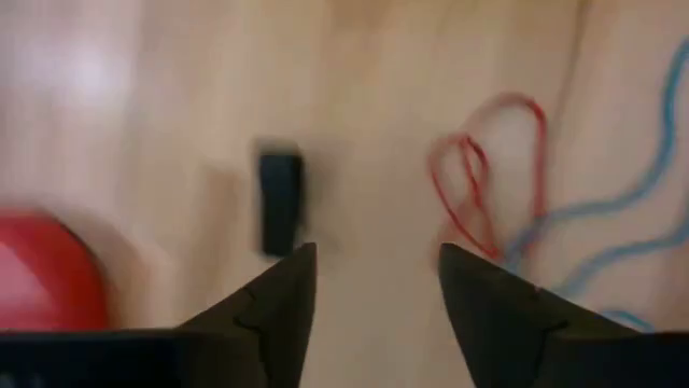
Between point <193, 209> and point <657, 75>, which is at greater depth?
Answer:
point <193, 209>
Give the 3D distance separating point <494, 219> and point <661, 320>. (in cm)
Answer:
8.0 cm
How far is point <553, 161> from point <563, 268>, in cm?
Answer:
4.9 cm
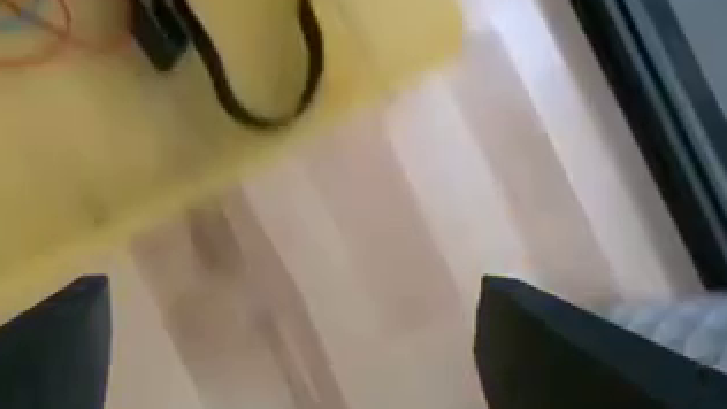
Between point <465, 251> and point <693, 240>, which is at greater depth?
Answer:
point <693, 240>
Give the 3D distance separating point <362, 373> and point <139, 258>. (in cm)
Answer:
11.1 cm
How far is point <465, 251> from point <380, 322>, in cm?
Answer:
5.7 cm
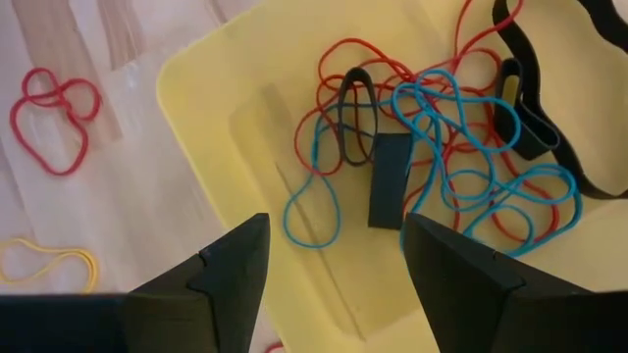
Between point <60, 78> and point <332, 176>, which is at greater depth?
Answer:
point <60, 78>
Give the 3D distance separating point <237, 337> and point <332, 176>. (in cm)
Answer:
13.7 cm
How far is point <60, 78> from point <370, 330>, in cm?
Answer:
27.9 cm
